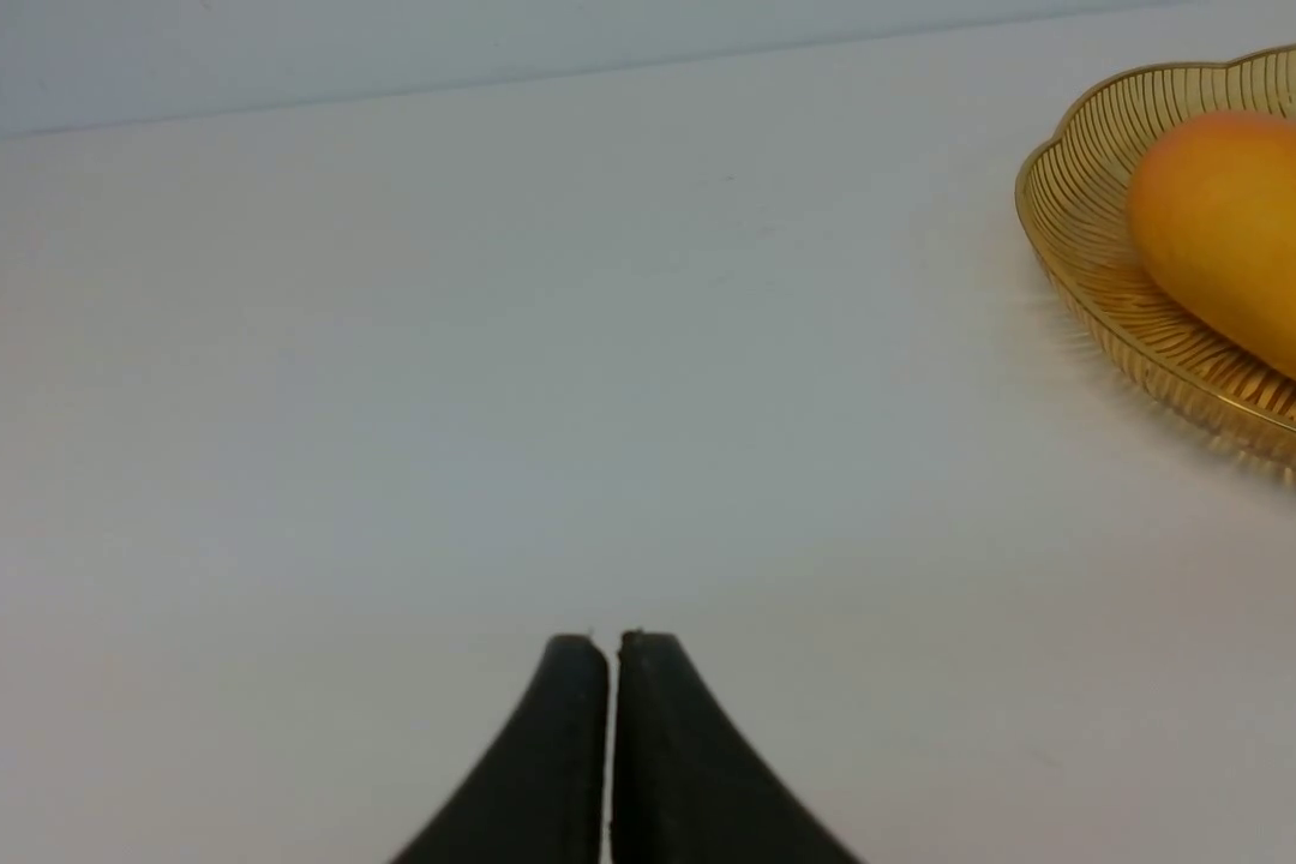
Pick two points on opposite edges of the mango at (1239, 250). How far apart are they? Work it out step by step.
Physical size ≈ 7.4 cm
Endpoints: (1239, 112), (1239, 345)
Size in the image = 345 − 112 = 233 px
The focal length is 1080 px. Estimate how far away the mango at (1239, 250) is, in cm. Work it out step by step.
Depth = focal length × physical size / size in the image = 1080 × 7.4 / 233 = 34.3 cm
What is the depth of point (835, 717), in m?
0.27
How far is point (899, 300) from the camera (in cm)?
39.6
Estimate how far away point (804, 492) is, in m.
0.33
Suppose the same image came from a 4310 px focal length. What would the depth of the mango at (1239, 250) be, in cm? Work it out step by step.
Depth = focal length × physical size / size in the image = 4310 × 7.4 / 233 = 136.9 cm
